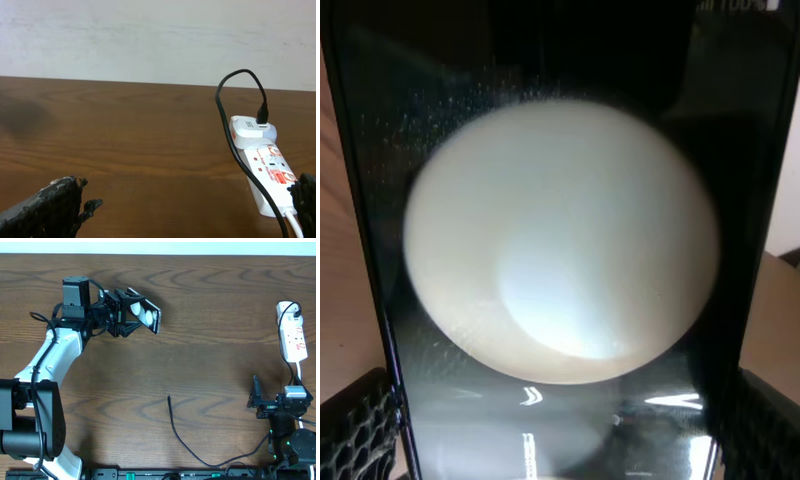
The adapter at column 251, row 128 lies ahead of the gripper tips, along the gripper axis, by 8.9 inches.
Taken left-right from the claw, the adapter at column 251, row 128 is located 4.1 inches right.
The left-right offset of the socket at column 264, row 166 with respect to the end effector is 4.6 inches right.
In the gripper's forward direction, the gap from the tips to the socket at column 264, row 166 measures 7.2 inches.
